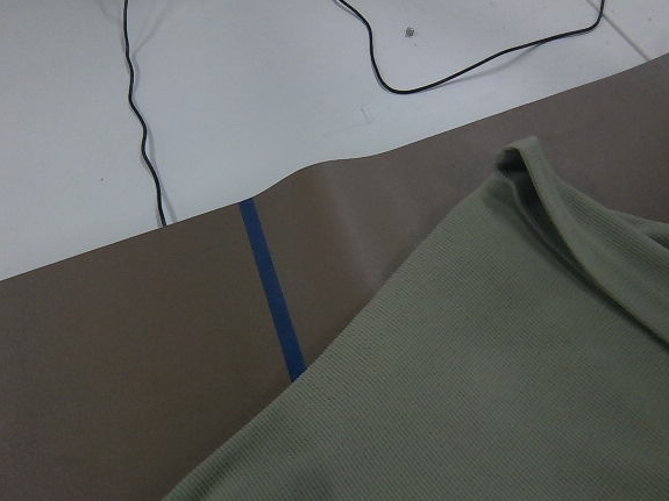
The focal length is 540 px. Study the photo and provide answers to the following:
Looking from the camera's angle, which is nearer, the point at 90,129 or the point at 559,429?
the point at 559,429

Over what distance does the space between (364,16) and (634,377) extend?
1.611 feet

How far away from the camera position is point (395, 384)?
28.5 cm

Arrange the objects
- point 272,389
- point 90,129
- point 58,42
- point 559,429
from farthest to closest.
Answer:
point 58,42 → point 90,129 → point 272,389 → point 559,429

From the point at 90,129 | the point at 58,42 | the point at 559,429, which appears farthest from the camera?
the point at 58,42

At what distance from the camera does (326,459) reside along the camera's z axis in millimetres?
268

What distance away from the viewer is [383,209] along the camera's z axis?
0.346 m

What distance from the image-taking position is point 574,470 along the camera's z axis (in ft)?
0.829

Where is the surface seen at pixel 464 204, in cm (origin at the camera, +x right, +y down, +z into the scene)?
(8.0, -2.9, 33.4)

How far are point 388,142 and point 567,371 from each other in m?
0.296

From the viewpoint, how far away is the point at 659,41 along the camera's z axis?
0.544 meters

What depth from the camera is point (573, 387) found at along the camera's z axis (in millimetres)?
273

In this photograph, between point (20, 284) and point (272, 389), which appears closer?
point (272, 389)

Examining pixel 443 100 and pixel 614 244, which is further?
pixel 443 100

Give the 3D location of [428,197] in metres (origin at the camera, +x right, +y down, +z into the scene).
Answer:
(0.060, -0.034, 0.348)

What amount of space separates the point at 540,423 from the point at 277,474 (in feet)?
0.437

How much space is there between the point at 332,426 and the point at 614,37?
1.649 ft

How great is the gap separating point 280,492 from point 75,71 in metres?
0.558

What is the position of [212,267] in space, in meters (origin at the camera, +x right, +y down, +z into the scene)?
(-0.076, 0.011, 0.338)

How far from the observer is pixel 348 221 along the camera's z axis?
13.55 inches

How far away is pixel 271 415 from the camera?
28.5 centimetres

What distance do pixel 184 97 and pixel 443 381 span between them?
0.436 meters

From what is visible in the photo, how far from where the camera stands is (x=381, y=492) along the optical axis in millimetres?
258
